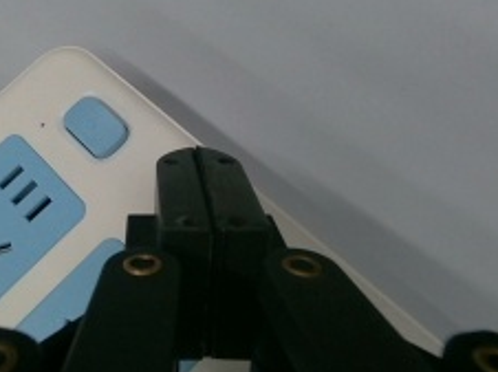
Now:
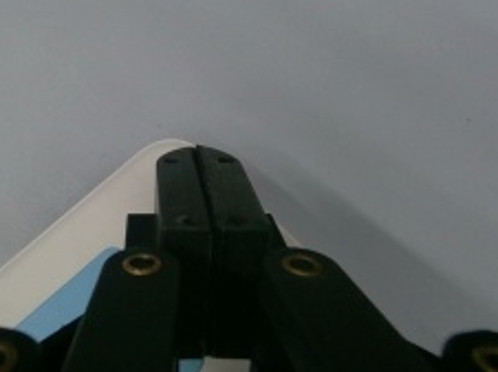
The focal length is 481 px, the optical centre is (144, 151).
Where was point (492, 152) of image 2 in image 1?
[347, 48]
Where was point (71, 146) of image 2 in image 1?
out of view
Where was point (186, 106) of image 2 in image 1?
[94, 35]
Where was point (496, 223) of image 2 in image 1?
[349, 103]
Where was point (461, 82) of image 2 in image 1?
out of view
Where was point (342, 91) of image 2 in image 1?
[226, 10]
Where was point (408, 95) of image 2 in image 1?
[280, 9]
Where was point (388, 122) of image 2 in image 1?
[264, 31]
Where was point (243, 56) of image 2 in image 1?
out of view
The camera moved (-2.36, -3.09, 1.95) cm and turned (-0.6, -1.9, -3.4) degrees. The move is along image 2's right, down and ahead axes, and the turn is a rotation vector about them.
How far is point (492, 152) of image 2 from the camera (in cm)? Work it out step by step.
Same point in image 1: (347, 48)
Lens distortion: small
Without the rotation = (347, 48) rotated by (0.6, 1.9, 3.4) degrees = (373, 54)
Disparity in x = 373 - 492 = -119 px
Pixels from centre = 373 - 144 = 229 px
Depth = (focal length * move right - pixels from centre * move ahead) / disparity = (481 * (-2.36) - 229 * 1.95) / (-119) = (-1135.16 - 446.55) / (-119) = -1581.71 / (-119) = 13.3 cm
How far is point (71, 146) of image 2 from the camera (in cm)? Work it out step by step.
Same point in image 1: out of view, so can't triangulate
Depth: about 16.1 cm
